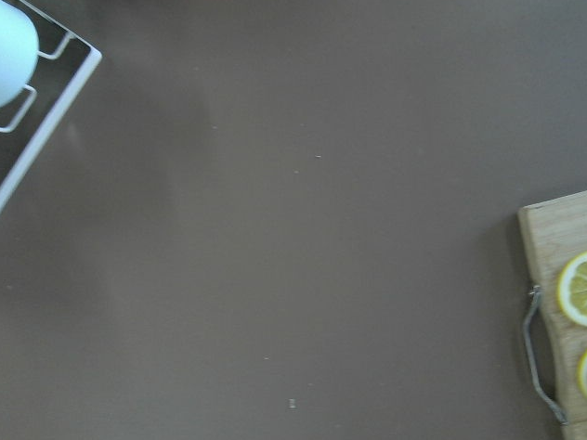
1. Quick one: depth of the point at [72, 71]? Give it in inches. Answer in a sentence.
Along the camera's viewing axis, the point at [72, 71] is 14.6 inches out.
2. How far does the point at [211, 185] sit from the point at [72, 71]? Give it in inches. Answer in a sentence.
The actual distance between the point at [72, 71] and the point at [211, 185] is close to 6.1 inches.
3. depth from camera for the point at [211, 185]
Give it in inches. Answer in a sentence.
The estimated depth of the point at [211, 185] from the camera is 14.4 inches.
4. From this vantage point, how far off is the point at [160, 405]? Give it in inches. Answer in a sentence.
The photo places the point at [160, 405] at a depth of 14.6 inches.
5. How far into the scene is the point at [316, 25], counting from the camera? Give it in inches. Answer in a sentence.
By my estimate, the point at [316, 25] is 14.2 inches from the camera.
6. What's the range from the camera to the point at [302, 165]? Give it in inches. Answer in a sentence.
The camera's distance to the point at [302, 165] comes out to 14.3 inches.
7. What is the distance between the point at [380, 257] and the point at [302, 165], measured point to point? Give it in inches. Answer in a sentence.
The straight-line distance between the point at [380, 257] and the point at [302, 165] is 4.0 inches.
